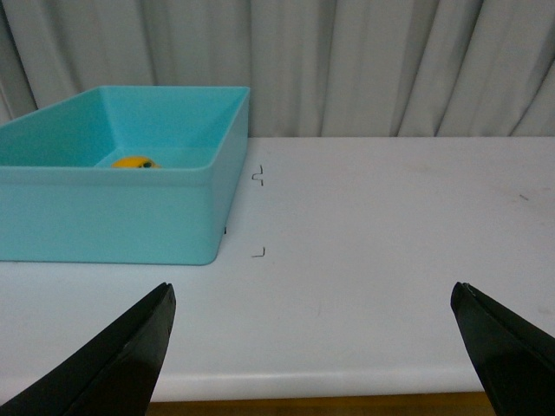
(1) How far away does the spot at pixel <187, 341> sit from the point where this was shot? No need to be exact.
Solution: ~28 cm.
(2) Which one is deeper in the image, the white desk at pixel <364, 261> or the spot at pixel <311, 381>?
Solution: The white desk at pixel <364, 261>.
(3) distance camera the spot at pixel <161, 38>
No need to be exact.
Solution: ~52 cm.
(4) camera to the spot at pixel <195, 341> distance pls
No need to be exact.
Solution: ~28 cm.
